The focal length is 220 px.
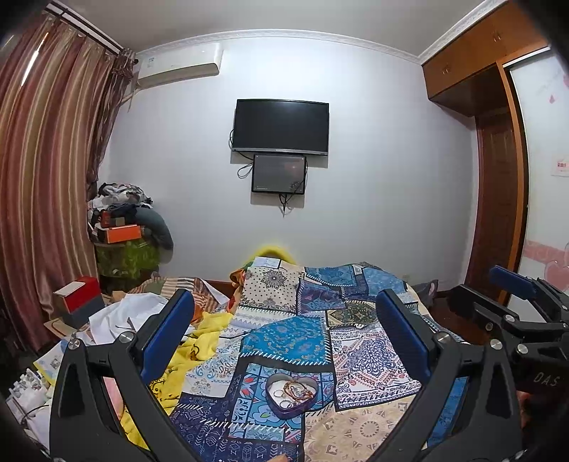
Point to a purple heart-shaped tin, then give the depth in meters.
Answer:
[291,393], 0.319 meters

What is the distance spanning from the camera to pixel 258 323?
0.717 metres

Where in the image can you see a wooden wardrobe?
(498, 178)

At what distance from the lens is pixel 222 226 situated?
5.629 feet

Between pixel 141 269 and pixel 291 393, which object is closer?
pixel 291 393

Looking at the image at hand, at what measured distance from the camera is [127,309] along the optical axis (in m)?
0.692

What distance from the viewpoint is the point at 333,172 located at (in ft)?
5.440

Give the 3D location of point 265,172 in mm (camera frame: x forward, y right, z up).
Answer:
(1580, -145, 421)

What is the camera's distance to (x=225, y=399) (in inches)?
12.61

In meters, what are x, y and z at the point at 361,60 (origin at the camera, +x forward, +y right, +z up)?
(1.492, 0.710, 1.566)

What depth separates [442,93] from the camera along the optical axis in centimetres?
133.0

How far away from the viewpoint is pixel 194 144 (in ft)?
5.279

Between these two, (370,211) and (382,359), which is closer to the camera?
(382,359)

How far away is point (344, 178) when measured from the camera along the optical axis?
5.467 ft

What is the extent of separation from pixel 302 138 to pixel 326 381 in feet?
5.073

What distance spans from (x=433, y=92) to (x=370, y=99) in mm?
735

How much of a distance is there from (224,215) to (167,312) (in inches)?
65.95

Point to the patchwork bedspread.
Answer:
[285, 338]

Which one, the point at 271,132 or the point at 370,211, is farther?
the point at 370,211

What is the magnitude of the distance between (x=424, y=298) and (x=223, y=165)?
6.592 feet
